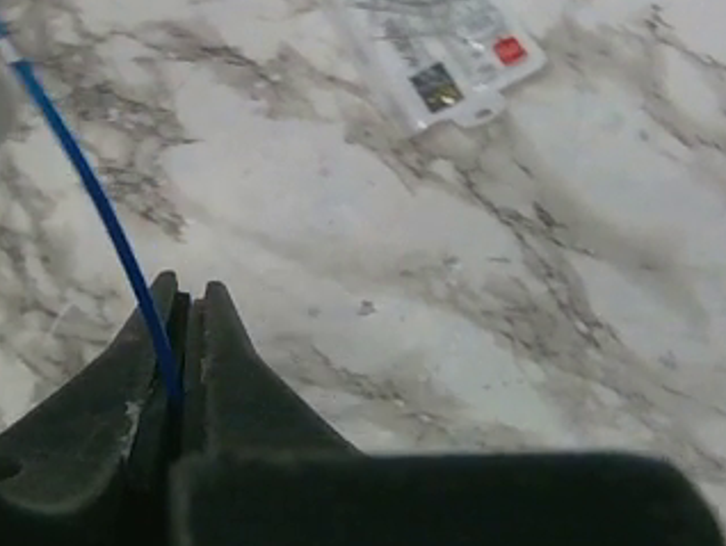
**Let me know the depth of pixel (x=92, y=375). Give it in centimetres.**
9.6

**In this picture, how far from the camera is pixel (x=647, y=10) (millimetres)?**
456

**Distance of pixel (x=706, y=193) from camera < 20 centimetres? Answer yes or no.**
no

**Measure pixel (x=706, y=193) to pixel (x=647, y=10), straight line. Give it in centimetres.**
10.0

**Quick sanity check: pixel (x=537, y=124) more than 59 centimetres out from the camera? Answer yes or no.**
no

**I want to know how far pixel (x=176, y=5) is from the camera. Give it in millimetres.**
508

